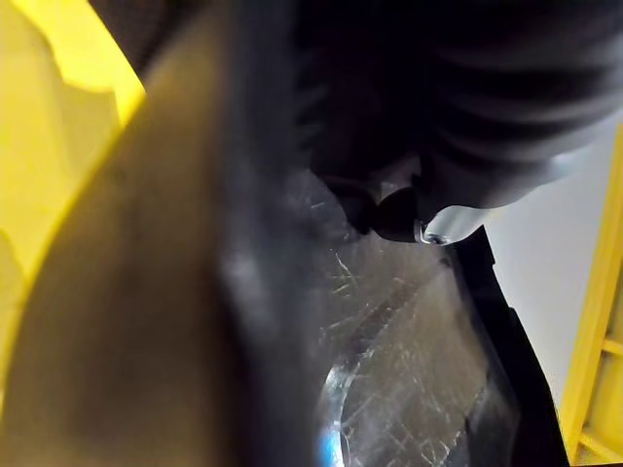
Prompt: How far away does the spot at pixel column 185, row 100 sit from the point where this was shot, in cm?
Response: 9.6

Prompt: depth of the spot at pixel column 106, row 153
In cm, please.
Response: 12.2

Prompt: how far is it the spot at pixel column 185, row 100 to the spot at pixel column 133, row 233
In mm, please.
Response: 52

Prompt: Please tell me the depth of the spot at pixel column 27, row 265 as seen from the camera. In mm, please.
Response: 116

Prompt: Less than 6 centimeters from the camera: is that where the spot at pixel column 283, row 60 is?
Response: no

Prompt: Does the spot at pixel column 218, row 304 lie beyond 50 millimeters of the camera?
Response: yes

